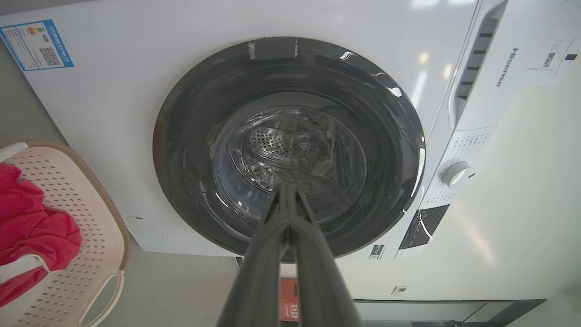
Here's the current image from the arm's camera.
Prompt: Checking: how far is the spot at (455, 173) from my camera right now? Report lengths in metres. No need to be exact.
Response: 0.37 m.

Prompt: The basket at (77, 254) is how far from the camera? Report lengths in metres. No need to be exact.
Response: 0.35 m.

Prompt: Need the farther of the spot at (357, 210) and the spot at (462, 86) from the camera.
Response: The spot at (357, 210).

